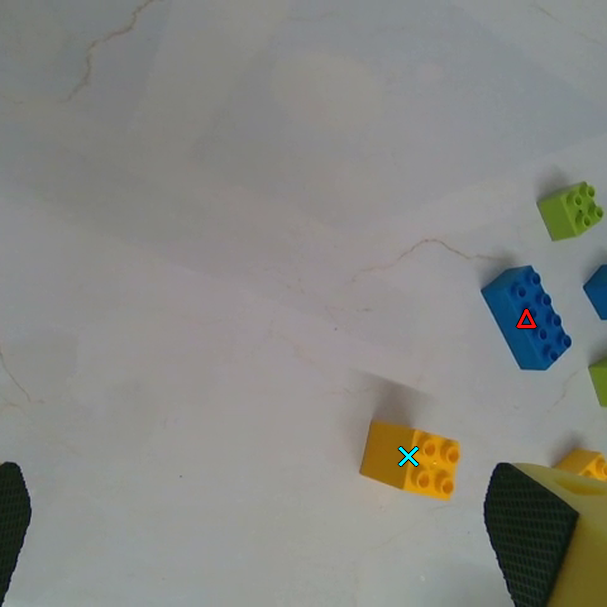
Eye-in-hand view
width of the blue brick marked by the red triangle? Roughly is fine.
4 centimetres

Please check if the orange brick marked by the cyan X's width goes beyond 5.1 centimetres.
No

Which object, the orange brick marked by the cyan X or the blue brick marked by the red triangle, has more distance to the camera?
The blue brick

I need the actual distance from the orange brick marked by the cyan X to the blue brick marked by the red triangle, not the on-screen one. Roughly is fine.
14 centimetres

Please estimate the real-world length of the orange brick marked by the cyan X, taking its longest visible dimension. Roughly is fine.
5 centimetres

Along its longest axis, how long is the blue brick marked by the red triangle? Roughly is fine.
7 centimetres

